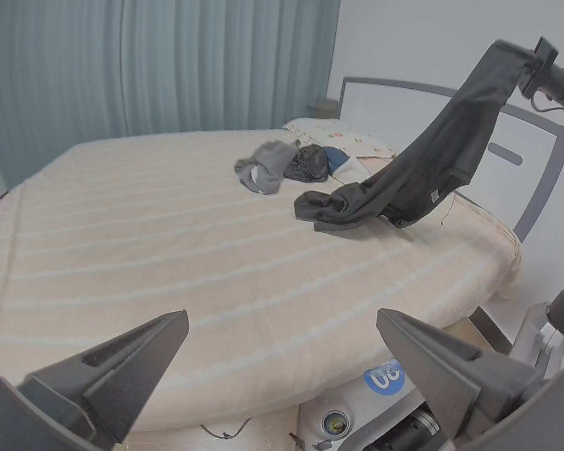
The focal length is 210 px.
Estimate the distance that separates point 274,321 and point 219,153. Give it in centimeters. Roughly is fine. 78 centimeters
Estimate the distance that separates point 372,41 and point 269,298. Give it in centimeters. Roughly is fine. 162 centimeters
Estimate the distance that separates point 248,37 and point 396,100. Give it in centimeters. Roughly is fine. 116 centimeters
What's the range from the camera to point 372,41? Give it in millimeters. 997 millimeters
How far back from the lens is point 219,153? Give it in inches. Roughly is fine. 34 inches
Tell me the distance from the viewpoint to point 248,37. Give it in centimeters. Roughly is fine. 117 centimeters
